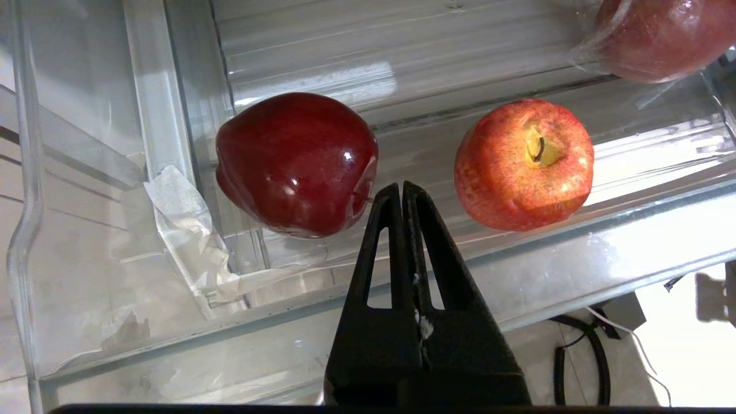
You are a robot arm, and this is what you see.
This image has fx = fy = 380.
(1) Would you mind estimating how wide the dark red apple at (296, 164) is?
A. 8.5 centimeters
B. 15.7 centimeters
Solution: A.
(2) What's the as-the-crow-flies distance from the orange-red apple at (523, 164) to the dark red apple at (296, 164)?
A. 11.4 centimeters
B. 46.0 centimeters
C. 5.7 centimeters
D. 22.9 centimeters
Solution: A.
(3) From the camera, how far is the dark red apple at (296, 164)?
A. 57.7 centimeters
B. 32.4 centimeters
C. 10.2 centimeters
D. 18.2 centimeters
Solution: D.
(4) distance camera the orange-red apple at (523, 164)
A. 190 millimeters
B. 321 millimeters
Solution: A.
